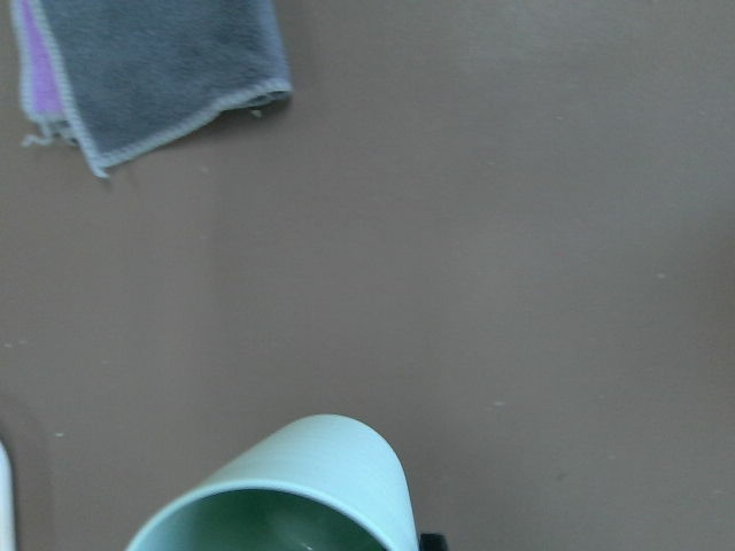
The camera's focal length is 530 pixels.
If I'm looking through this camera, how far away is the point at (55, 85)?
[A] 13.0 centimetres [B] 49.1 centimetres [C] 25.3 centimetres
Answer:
[C] 25.3 centimetres
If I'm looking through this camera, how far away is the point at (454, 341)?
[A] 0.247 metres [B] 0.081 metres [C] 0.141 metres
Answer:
[A] 0.247 metres
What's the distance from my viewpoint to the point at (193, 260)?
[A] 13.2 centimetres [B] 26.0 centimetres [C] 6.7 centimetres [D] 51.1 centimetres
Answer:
[B] 26.0 centimetres
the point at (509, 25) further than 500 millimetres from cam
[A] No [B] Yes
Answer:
[A] No
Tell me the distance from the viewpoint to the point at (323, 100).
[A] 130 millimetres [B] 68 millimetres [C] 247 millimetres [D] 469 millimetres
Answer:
[C] 247 millimetres
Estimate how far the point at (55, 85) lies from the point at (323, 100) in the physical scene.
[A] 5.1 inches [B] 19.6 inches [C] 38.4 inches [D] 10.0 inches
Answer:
[A] 5.1 inches
